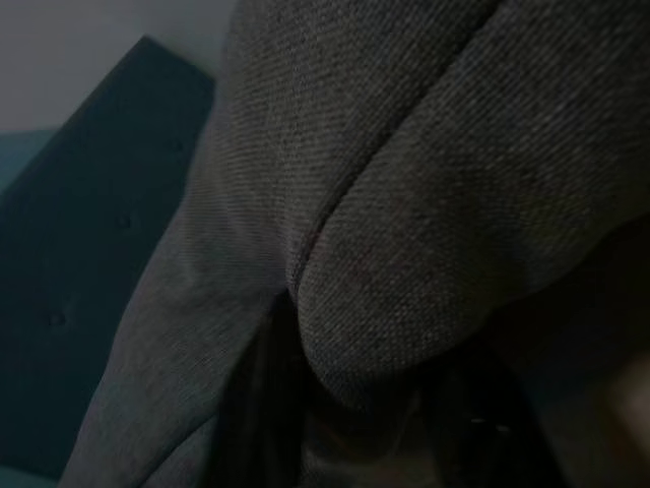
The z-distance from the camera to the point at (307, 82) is 61 mm.
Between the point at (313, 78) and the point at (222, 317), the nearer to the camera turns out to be the point at (313, 78).
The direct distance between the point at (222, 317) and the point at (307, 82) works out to 68 mm.
